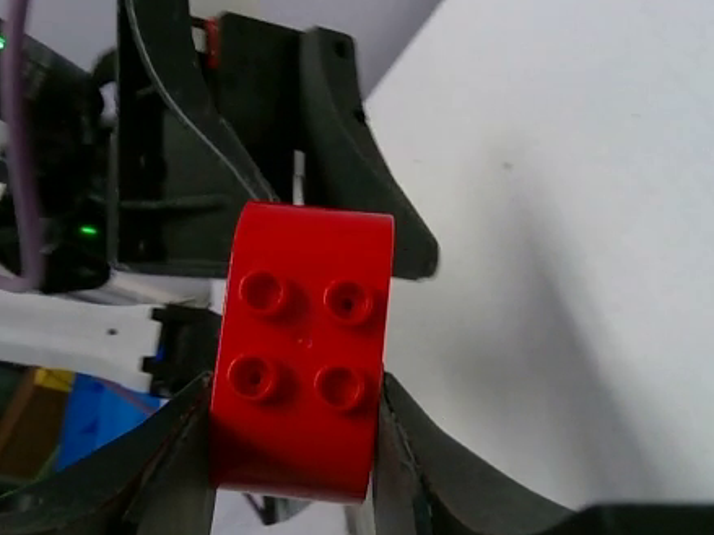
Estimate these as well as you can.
**Question:** depth from camera for pixel (x=379, y=156)
Options: 74.7 cm | 42.8 cm | 14.1 cm | 24.5 cm
**Answer:** 24.5 cm

**Question:** Measure how far the lego at (x=301, y=353) and pixel (x=207, y=234) are from each other.
Options: 9.6 cm | 13.9 cm
**Answer:** 9.6 cm

**Question:** Range to the lego at (x=301, y=353)?
Options: 2.7 cm | 1.3 cm | 5.8 cm | 12.3 cm
**Answer:** 12.3 cm

**Question:** Give the depth of pixel (x=358, y=342) relative to the camera.
Options: 6.7 cm | 12.4 cm
**Answer:** 12.4 cm

**Question:** Estimate the distance between the camera and pixel (x=207, y=234).
Options: 20.7 cm | 34.5 cm
**Answer:** 20.7 cm

**Question:** Roughly how far is pixel (x=379, y=156) from pixel (x=134, y=348) in the actual scene?
Options: 116.7 cm | 64.0 cm | 35.1 cm
**Answer:** 35.1 cm

